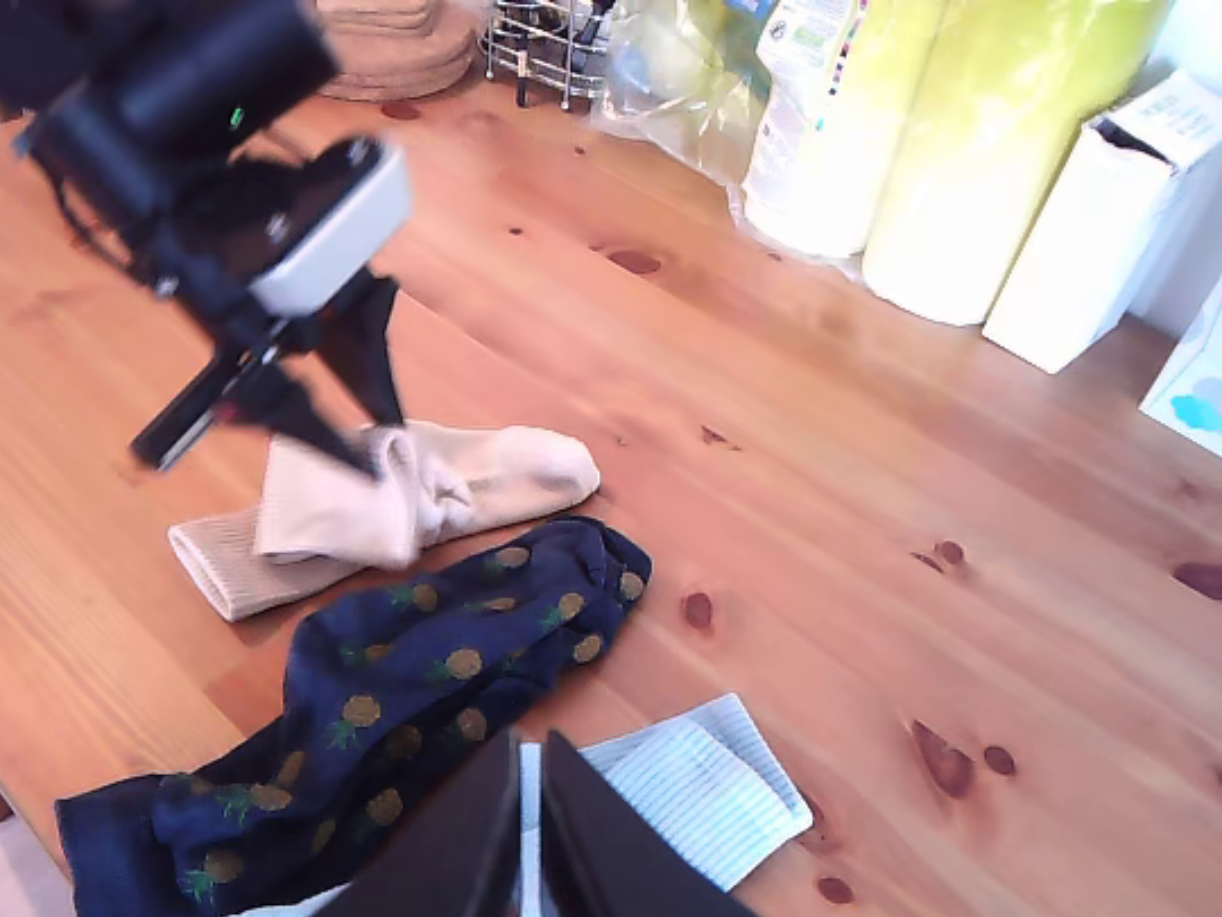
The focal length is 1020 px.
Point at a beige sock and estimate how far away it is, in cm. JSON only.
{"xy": [324, 521], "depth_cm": 49.4}
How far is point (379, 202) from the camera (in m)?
0.361
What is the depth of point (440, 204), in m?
0.772
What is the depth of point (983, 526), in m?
0.567
